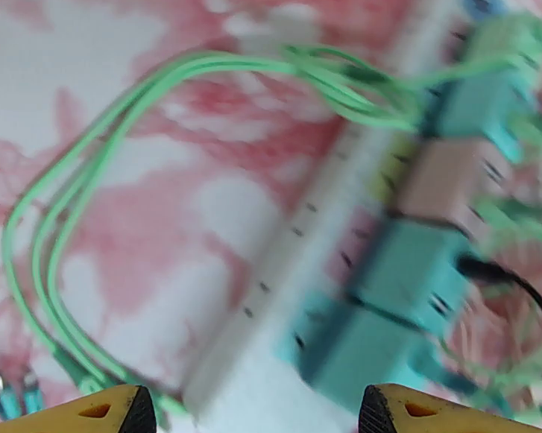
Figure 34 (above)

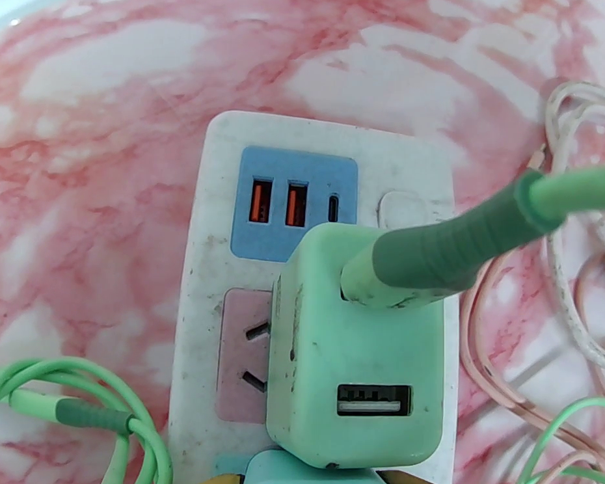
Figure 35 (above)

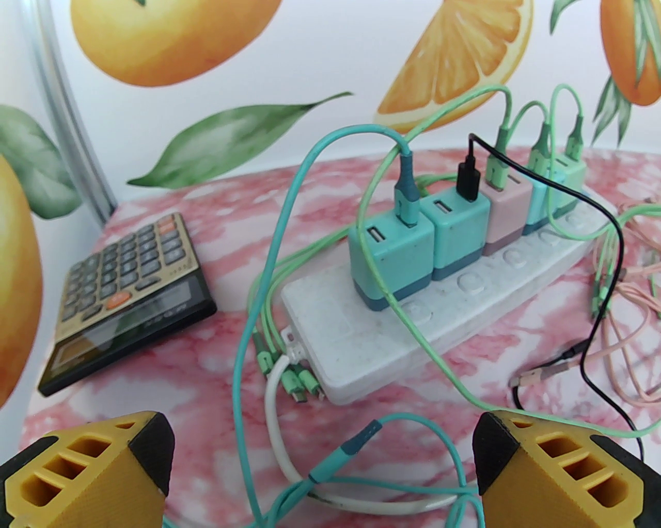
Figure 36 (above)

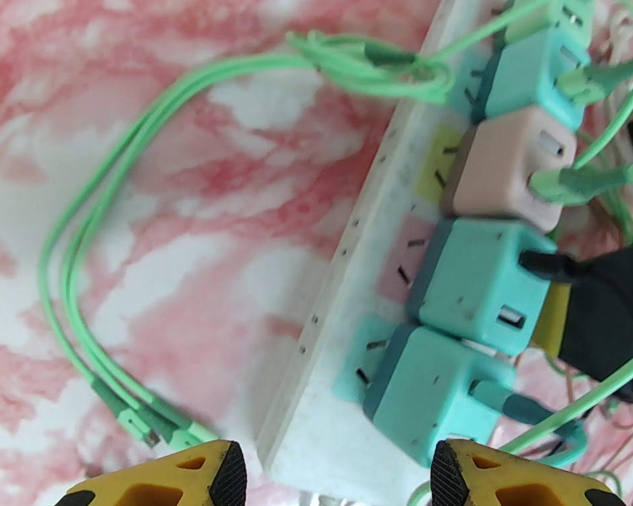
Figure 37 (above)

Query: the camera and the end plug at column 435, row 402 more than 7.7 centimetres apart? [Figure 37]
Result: yes
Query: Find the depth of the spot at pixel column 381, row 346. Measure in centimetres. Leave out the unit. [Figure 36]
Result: 17.4
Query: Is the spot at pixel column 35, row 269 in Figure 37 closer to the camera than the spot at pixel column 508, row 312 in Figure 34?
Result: yes
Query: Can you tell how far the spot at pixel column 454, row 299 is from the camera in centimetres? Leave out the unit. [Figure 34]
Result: 19.0
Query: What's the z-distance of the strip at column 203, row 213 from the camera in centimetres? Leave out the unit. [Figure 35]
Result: 11.6
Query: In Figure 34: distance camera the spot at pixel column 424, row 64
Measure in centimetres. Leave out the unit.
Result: 24.0
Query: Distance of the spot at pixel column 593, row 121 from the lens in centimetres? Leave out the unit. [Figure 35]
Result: 20.7
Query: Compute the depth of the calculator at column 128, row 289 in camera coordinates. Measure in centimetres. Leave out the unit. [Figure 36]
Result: 24.1
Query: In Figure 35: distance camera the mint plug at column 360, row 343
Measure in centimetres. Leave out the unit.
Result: 6.5
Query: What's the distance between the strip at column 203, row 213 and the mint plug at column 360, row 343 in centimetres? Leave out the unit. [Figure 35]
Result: 6.6
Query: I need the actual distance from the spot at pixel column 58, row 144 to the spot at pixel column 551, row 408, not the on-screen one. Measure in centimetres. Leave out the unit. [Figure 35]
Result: 22.1
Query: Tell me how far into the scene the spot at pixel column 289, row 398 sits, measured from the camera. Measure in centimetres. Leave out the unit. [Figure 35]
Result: 6.5
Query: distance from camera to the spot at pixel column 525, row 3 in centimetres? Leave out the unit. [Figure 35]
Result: 23.4
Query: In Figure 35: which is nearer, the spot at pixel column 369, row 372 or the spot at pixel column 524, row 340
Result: spot at pixel column 369, row 372
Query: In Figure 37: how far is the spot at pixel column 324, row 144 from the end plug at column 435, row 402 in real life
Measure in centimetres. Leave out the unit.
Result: 11.9
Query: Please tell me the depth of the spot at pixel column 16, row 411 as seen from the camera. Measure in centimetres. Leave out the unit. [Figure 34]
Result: 19.1
